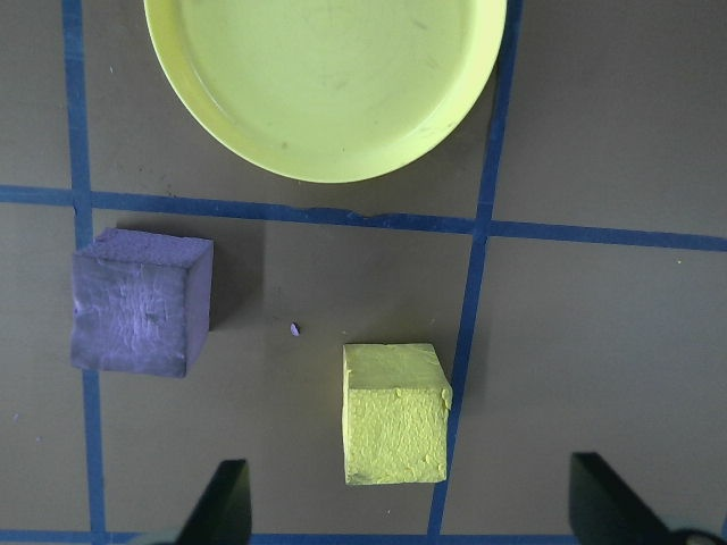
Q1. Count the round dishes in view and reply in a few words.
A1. Just one dish

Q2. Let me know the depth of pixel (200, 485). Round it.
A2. Roughly 0.36 m from the viewpoint.

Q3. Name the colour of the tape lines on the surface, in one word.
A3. Blue

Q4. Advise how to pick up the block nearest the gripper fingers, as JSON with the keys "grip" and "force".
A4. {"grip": "pinch two opposite sides", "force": "gentle, as it looks like soft foam"}

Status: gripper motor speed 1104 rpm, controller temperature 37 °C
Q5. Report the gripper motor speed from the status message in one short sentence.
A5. The gripper motor speed is 1104 rpm.

